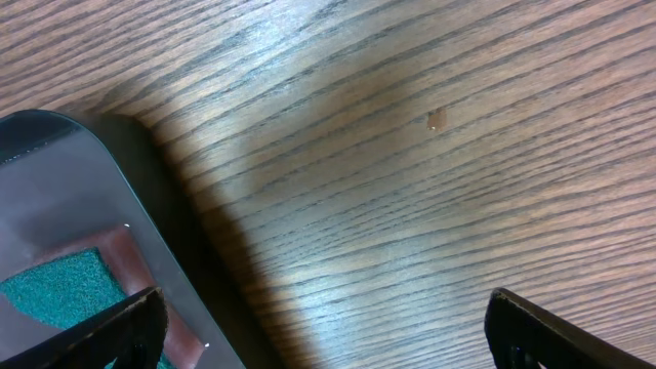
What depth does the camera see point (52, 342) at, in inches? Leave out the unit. 2.4
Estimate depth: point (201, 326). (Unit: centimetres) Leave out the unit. 19.8
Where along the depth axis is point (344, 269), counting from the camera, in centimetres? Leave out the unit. 18.5
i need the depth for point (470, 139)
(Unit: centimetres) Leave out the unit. 15.9
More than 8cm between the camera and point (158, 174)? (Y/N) Y
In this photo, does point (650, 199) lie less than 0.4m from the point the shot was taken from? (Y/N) Y
